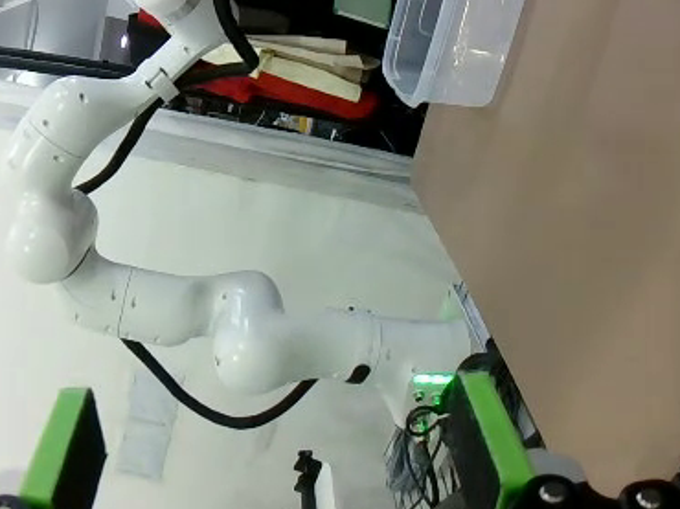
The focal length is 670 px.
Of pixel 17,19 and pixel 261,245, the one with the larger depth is pixel 17,19.
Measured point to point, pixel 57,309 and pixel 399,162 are 1.34 m apart.
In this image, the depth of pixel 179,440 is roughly 2.44 m.
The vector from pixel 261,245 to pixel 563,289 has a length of 1.61 m.
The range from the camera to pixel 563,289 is 0.57 m.
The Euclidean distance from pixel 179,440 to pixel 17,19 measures 2.80 m.
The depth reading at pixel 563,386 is 0.54 m.
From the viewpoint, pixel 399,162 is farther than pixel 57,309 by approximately 0.33 m.
